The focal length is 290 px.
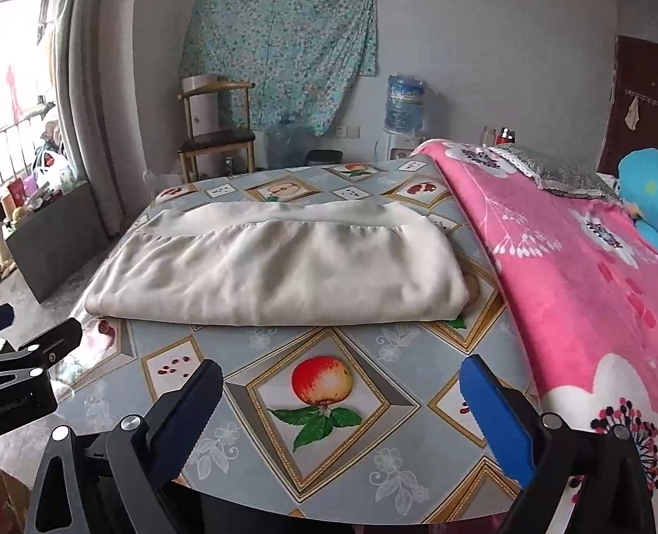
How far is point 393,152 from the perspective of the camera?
1.831m

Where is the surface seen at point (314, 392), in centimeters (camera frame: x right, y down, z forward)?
(-1.3, 11.2, 24.7)

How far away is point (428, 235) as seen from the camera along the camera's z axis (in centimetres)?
38.9

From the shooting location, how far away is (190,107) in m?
1.413

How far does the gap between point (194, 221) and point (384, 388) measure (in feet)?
1.282

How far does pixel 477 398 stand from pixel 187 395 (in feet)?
0.333

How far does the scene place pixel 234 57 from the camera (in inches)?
62.31

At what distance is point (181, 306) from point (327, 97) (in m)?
1.944

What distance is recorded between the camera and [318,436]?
21.2 cm

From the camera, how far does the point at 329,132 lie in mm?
1956

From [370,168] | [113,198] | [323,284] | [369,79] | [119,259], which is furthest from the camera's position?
[369,79]

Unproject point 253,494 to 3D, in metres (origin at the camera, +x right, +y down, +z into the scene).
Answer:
(-0.061, 0.174, 0.172)

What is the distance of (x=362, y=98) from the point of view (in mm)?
1807

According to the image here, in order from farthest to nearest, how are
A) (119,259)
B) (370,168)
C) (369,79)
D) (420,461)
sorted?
(369,79) > (370,168) > (119,259) > (420,461)

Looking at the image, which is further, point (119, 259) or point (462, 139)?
point (462, 139)

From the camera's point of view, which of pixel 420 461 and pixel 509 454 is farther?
pixel 420 461

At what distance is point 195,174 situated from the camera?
168.0cm

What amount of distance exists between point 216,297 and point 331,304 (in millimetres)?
123

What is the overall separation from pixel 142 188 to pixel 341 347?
183.5 centimetres

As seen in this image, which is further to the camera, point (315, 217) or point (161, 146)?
point (161, 146)

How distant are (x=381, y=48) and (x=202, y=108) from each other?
4.106ft

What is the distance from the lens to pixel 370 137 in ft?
6.481

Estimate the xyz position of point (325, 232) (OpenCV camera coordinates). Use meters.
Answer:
(-0.005, -0.045, 0.388)
